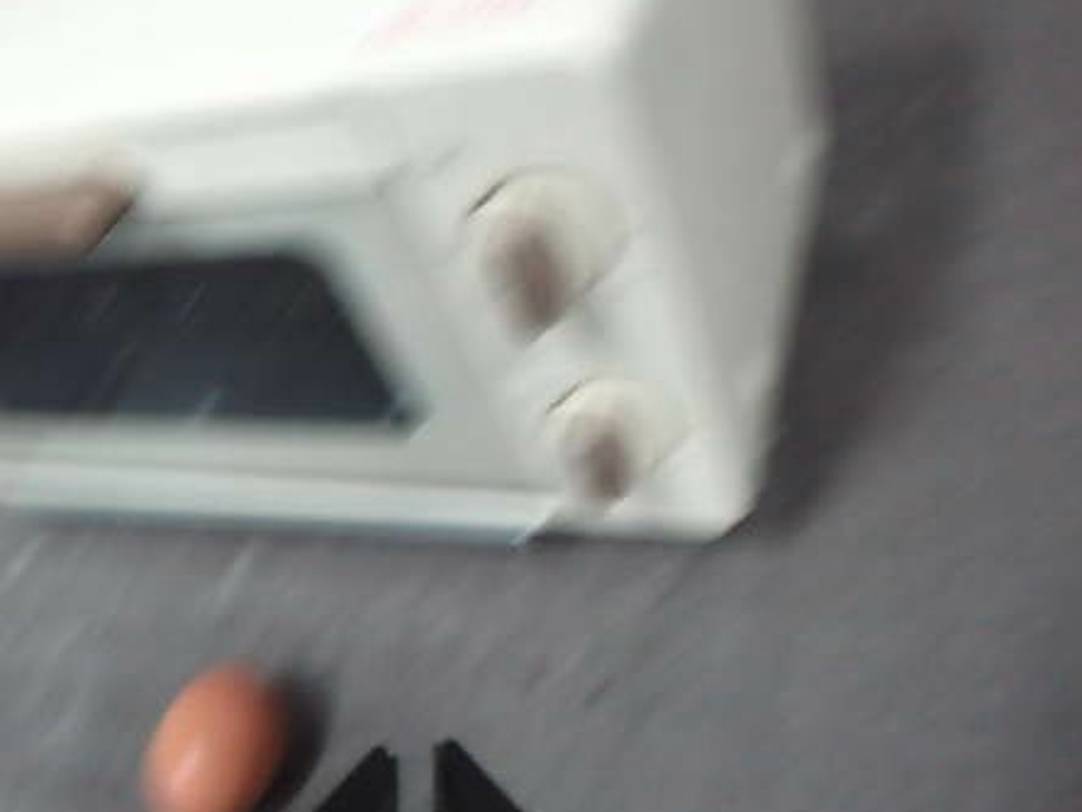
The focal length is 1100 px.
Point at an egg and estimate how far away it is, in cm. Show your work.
Pixel: (213, 752)
Edges: (161, 721), (270, 786)
Size in the image = √((270 − 161)² + (786 − 721)²) = 127 px
Real size ≈ 4.3 cm
Distance = focal length × real size ÷ size in the image = 1100 × 4.3 ÷ 127 = 37.2 cm
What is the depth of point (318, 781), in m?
0.385
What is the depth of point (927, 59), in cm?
51.6
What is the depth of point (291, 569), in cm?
45.4
